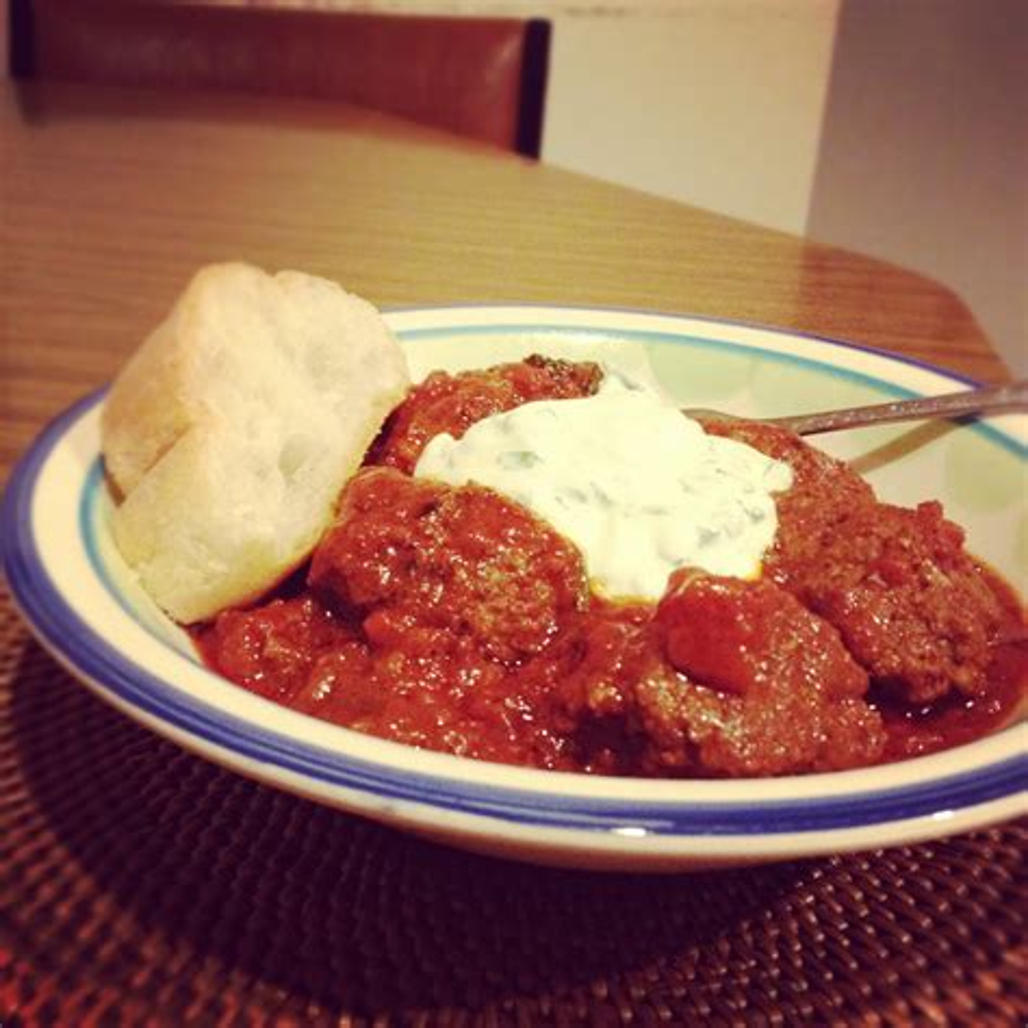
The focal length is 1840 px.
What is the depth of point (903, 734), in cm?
35.9
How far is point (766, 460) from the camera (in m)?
0.401
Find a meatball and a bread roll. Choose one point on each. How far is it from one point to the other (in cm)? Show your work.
Meatball: pixel (716, 688), depth ≈ 33.2 cm
Bread roll: pixel (241, 430), depth ≈ 37.8 cm
Difference in the image plane ≈ 10.4 cm
Depth difference = 37.8 − 33.2 = 4.6 cm
Total distance = √(difference in the image plane² + depth difference²) = √(10.4² + 4.6²) = 11.4 cm
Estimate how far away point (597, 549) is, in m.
0.370
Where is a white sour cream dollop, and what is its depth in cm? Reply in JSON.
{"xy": [623, 486], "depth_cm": 37.8}
